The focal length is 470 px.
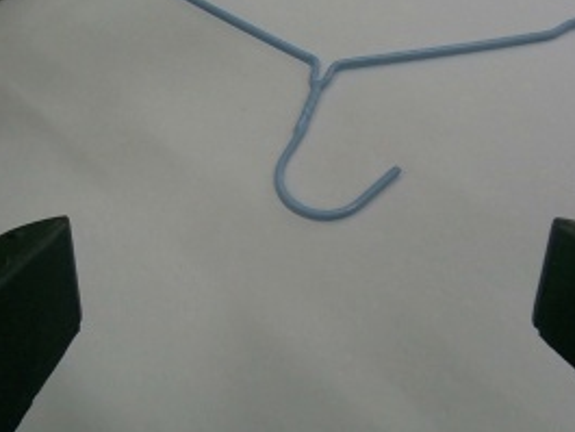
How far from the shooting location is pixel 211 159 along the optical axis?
0.25m

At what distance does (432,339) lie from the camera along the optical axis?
0.20 m

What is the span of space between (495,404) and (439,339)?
30 mm

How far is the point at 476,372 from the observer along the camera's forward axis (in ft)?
0.63

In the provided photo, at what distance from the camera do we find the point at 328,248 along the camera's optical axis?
0.721ft

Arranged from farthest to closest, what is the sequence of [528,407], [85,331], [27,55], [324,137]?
[27,55] > [324,137] > [85,331] > [528,407]

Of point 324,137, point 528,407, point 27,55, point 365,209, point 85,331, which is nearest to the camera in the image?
point 528,407

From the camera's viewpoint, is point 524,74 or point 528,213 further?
point 524,74

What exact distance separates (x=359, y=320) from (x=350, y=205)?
0.06 metres

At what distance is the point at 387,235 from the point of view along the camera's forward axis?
222mm

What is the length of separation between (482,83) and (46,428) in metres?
0.27

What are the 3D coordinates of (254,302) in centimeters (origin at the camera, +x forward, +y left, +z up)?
(20.9, 1.5, -3.8)

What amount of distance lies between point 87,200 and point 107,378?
9.2 cm

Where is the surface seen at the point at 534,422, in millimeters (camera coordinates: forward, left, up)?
(182, -92, -77)

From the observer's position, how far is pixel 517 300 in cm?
20.4

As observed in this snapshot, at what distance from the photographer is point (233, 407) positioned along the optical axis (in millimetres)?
188

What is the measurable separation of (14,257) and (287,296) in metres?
0.15

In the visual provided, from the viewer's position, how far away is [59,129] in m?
0.26

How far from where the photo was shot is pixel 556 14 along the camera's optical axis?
0.945 ft

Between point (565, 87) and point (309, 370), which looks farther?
point (565, 87)

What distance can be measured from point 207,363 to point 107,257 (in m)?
0.07

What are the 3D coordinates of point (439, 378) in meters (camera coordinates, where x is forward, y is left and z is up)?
(0.190, -0.060, -0.065)

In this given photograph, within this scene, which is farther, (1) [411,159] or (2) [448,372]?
(1) [411,159]
